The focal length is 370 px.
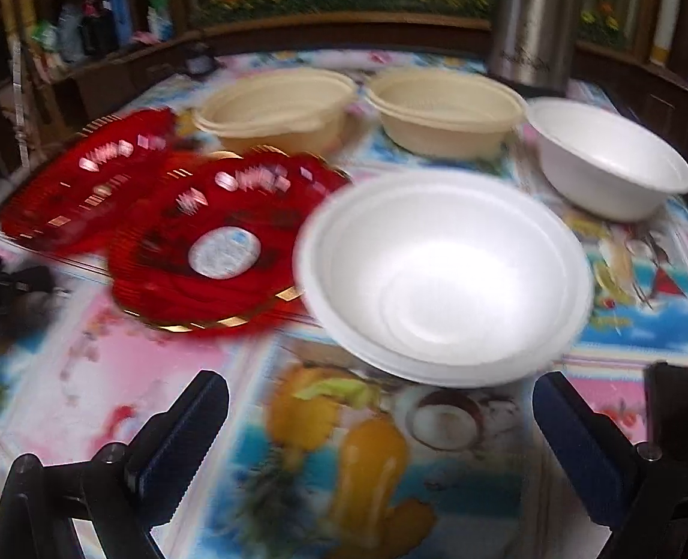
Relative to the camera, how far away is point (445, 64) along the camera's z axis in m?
0.523

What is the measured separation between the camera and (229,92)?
0.333m

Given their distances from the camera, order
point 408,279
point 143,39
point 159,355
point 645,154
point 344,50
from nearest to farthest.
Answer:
1. point 159,355
2. point 408,279
3. point 645,154
4. point 344,50
5. point 143,39

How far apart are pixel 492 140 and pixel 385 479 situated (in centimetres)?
26.9

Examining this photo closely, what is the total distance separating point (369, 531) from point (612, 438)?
0.320 ft

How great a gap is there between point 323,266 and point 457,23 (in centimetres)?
124.2

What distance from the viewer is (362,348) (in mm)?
135

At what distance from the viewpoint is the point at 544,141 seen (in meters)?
0.220

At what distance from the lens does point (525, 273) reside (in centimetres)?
18.5

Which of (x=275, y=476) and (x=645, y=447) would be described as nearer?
(x=645, y=447)

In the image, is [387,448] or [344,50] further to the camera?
[344,50]

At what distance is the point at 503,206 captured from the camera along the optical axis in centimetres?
19.5

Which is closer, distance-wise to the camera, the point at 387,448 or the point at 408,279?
the point at 387,448

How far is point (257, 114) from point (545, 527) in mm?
417

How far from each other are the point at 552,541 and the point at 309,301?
144mm

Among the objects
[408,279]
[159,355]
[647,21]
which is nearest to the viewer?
[159,355]

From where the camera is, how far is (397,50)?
58.1cm

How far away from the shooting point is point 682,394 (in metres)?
0.129

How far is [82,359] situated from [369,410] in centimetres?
16.6

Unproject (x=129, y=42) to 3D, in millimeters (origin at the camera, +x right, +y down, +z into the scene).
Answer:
(-1021, -1056, 1220)

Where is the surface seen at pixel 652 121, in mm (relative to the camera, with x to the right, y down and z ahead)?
(1103, -572, 891)

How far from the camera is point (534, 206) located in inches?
7.35

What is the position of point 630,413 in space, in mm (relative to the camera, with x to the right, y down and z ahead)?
(143, 70, 136)
